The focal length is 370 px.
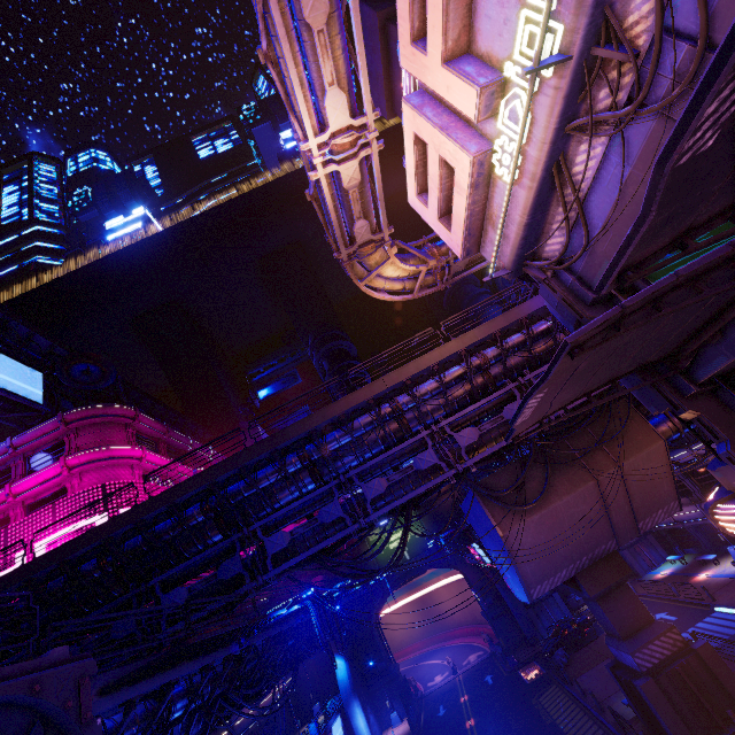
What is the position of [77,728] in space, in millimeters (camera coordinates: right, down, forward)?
(-4719, 5878, 5980)

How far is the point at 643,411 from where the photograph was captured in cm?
2159

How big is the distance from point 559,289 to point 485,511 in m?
13.0

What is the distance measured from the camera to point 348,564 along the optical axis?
16297 millimetres

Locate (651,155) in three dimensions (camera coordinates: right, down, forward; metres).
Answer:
(5.11, -3.81, 6.61)

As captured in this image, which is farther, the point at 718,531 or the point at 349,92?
the point at 718,531

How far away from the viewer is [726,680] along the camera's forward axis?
55.2 ft

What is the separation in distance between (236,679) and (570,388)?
640 inches

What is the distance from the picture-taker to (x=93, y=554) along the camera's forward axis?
16.9 metres

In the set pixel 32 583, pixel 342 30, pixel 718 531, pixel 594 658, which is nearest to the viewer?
pixel 342 30

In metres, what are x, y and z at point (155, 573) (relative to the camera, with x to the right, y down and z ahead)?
(-9.63, 9.37, 16.70)

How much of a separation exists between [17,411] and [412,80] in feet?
144

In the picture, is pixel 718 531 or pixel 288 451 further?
pixel 718 531

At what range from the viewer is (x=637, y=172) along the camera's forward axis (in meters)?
6.97

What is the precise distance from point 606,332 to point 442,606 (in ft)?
241

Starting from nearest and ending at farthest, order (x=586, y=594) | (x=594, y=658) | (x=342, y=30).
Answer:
(x=342, y=30) → (x=586, y=594) → (x=594, y=658)

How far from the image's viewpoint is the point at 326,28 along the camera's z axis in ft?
34.2

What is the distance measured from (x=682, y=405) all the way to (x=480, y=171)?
7085 mm

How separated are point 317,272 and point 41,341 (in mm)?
48377

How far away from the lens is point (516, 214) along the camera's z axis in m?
9.03

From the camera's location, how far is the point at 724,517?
8.11 meters

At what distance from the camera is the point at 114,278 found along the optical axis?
208 feet

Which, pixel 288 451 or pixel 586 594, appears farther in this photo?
pixel 586 594
